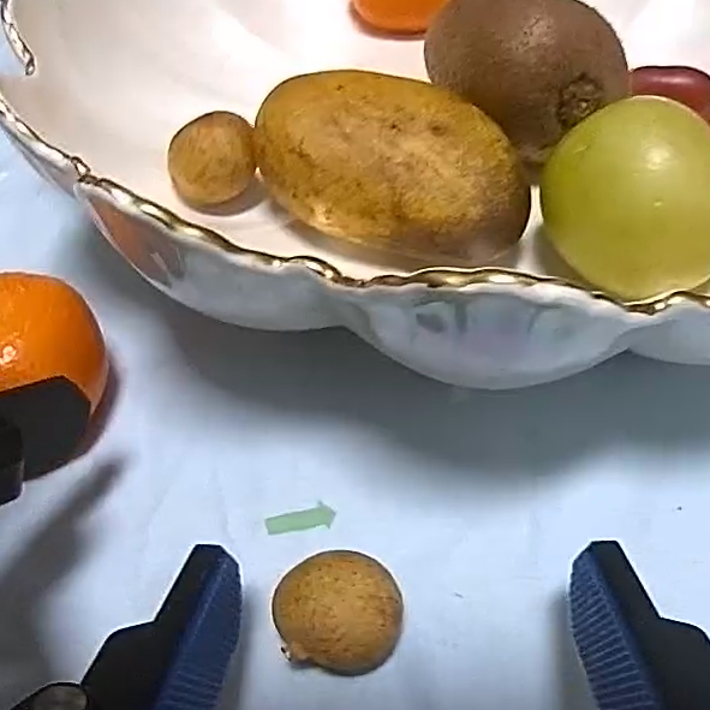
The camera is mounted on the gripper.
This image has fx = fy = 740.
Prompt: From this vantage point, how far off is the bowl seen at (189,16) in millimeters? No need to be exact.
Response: 244

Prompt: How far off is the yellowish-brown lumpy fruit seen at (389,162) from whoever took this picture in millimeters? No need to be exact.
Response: 167

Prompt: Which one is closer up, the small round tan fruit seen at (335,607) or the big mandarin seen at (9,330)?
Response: small round tan fruit

